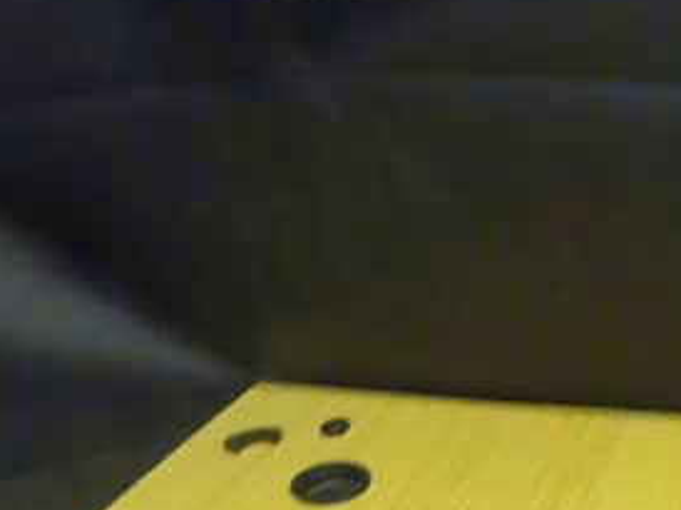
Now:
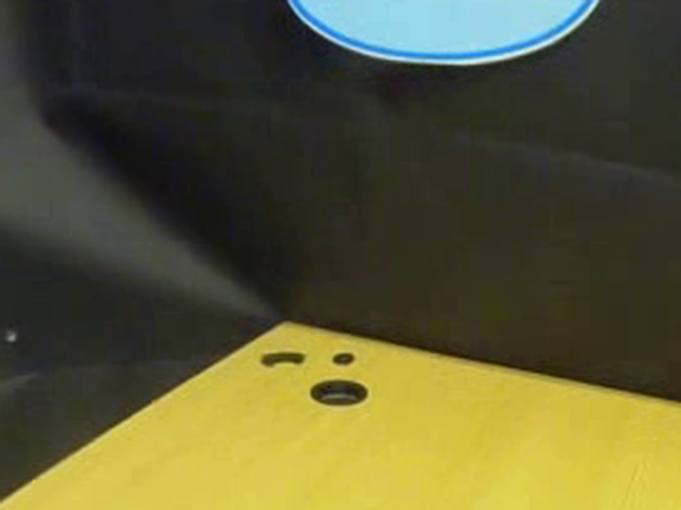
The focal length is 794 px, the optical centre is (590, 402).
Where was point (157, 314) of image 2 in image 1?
[90, 399]
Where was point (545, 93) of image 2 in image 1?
[560, 1]
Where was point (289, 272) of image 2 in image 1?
[247, 315]
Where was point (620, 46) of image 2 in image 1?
out of view
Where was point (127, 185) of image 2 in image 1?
[16, 233]
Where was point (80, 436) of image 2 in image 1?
out of view
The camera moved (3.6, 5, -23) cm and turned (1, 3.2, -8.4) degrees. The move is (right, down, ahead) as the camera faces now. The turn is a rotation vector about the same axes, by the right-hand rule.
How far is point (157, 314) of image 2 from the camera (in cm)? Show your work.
Same point in image 1: (90, 399)
Lens distortion: too large to triangulate
Depth by eye ≈ 76.1 cm
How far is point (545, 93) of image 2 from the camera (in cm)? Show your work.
Same point in image 1: (560, 1)
Lens distortion: too large to triangulate
Depth by eye ≈ 60.3 cm
